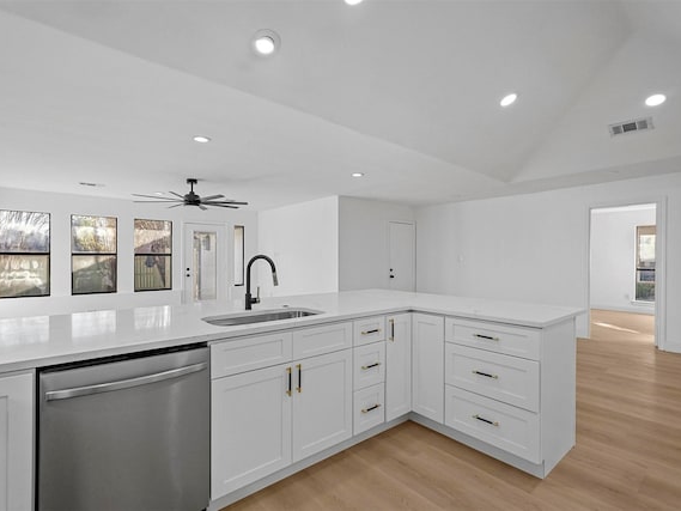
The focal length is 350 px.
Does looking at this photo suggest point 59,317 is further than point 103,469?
Yes

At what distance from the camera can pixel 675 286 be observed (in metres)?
4.49

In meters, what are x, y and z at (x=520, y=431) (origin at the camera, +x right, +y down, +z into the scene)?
(1.01, 0.99, 1.95)

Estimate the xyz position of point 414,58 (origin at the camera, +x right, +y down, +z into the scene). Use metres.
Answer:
(0.54, -1.43, 2.52)

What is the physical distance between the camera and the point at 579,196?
17.2ft

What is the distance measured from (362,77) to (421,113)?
81 centimetres

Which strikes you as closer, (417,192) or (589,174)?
(589,174)

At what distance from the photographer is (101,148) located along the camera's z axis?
348 cm

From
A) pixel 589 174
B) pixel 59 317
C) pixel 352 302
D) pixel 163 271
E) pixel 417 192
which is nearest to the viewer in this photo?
pixel 59 317

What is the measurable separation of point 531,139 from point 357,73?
9.13ft

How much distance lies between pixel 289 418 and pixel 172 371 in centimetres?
68

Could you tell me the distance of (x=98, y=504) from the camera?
1331 millimetres

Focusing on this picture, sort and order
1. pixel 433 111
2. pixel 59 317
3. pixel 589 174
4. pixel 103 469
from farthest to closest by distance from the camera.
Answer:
pixel 589 174 → pixel 433 111 → pixel 59 317 → pixel 103 469

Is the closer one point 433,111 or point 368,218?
point 433,111

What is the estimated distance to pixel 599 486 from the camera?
1.85 metres

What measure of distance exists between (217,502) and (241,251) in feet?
22.3

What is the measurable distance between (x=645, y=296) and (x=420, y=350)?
795cm

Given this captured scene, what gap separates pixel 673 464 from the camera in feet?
6.69

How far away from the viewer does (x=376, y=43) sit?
232 centimetres

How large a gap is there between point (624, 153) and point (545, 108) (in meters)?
1.18

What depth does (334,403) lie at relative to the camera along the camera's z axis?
205 centimetres

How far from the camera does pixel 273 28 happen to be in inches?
80.2

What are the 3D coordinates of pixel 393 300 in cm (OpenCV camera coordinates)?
(42, 36, 273)
